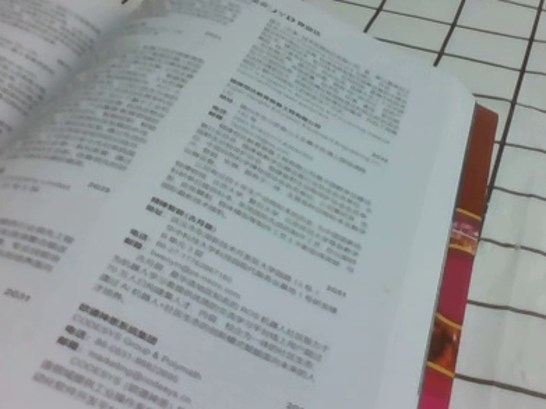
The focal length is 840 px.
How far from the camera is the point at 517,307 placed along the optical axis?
0.33 m

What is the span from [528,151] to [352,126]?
93mm

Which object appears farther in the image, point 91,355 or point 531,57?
point 531,57

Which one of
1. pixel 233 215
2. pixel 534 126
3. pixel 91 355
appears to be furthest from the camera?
pixel 534 126

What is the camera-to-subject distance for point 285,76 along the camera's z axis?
39.4 centimetres

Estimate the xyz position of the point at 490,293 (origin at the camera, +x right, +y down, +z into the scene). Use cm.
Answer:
(8.8, 3.6, 33.7)

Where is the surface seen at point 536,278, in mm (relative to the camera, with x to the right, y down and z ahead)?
(109, 31, 345)

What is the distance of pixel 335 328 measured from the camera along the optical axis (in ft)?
0.99

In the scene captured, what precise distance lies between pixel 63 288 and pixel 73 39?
22.3cm

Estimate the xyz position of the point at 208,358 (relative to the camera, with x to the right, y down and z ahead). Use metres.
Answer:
(-0.021, 0.051, 0.284)

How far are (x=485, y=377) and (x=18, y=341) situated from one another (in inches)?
6.36

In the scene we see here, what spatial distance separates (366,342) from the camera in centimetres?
30.0

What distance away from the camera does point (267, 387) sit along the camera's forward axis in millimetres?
279

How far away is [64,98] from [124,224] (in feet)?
0.30

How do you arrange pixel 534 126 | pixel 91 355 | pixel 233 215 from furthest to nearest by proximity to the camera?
pixel 534 126
pixel 233 215
pixel 91 355

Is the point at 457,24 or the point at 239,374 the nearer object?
the point at 239,374

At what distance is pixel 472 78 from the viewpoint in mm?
459

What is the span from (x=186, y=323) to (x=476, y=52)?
0.899 feet

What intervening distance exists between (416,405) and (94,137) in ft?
0.52

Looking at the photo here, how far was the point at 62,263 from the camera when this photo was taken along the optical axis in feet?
0.92

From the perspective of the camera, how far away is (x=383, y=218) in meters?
0.35

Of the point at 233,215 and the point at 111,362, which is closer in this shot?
the point at 111,362

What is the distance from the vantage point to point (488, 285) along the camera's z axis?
1.117 feet
